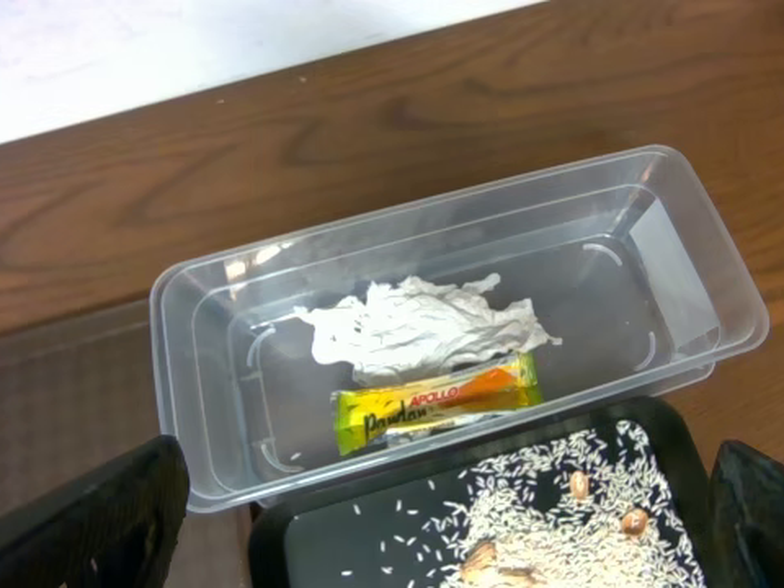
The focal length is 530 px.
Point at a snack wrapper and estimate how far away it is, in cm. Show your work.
Pixel: (422, 407)
Endpoints: (336, 424), (534, 374)
Size in the image = √((534 - 336)² + (424 - 374)²) = 204 px
Real size ≈ 13.4 cm
Depth = focal length · real size / size in the image = 530 · 13.4 / 204 = 34.8 cm
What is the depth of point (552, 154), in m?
0.448
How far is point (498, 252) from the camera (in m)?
0.389
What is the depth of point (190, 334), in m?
0.300
